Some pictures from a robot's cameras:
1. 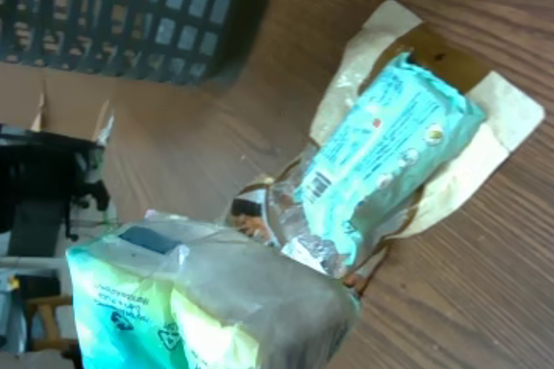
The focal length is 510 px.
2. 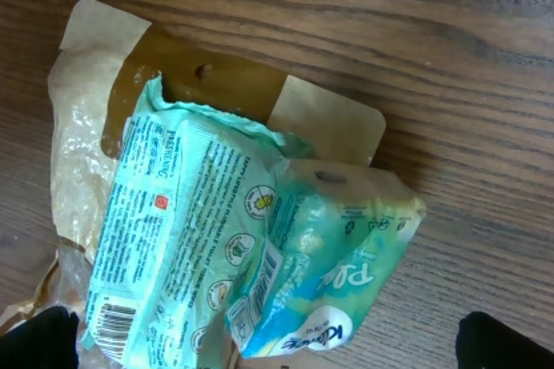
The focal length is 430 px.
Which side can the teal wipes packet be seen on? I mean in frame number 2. left
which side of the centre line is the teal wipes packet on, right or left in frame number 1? right
